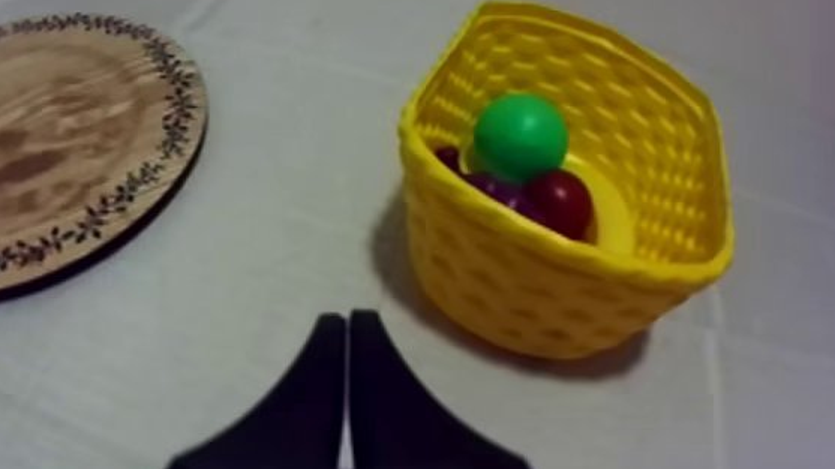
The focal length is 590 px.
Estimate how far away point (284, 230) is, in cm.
34.2
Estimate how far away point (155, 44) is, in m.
0.440
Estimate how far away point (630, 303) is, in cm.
23.9
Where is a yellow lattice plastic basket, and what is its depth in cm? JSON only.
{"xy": [555, 294], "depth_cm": 24.9}
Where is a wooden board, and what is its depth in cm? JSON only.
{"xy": [26, 143], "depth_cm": 35.4}
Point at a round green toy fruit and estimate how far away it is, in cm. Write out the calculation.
Pixel: (519, 134)
Endpoints: (520, 95), (520, 182)
Apparent size = 182 - 95 = 87 px
True size ≈ 5.6 cm
Distance from the camera = focal length · true size / apparent size = 590 · 5.6 / 87 = 38.0 cm
